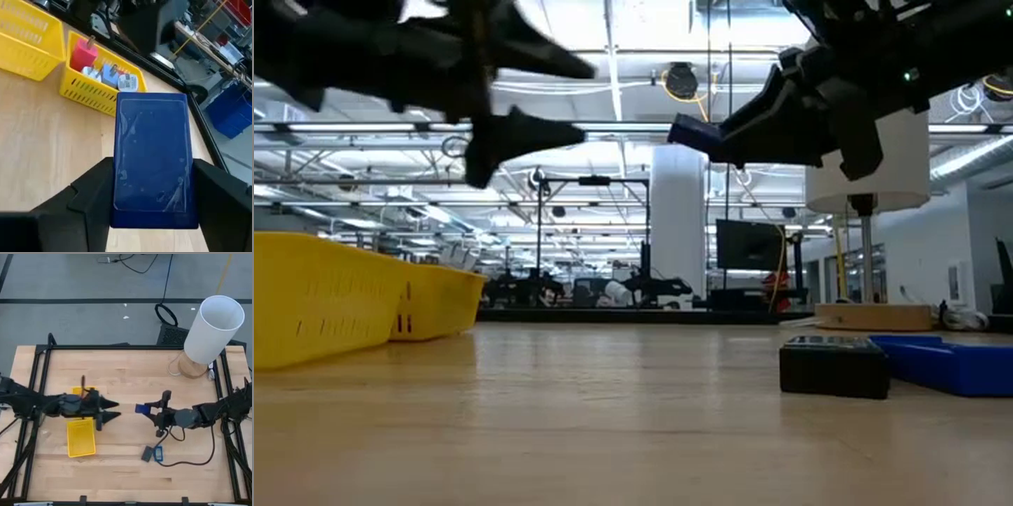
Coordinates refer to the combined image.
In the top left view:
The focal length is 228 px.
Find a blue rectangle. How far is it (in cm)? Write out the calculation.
Location: (153, 160)
Endpoints: (154, 228), (157, 93)
Size in the image = √((157 - 154)² + (228 - 93)²) = 135 px
True size ≈ 5.8 cm
Distance = focal length × true size / size in the image = 228 × 5.8 / 135 = 9.8 cm
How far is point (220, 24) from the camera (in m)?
3.051
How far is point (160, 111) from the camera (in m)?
0.103
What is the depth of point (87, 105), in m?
0.356
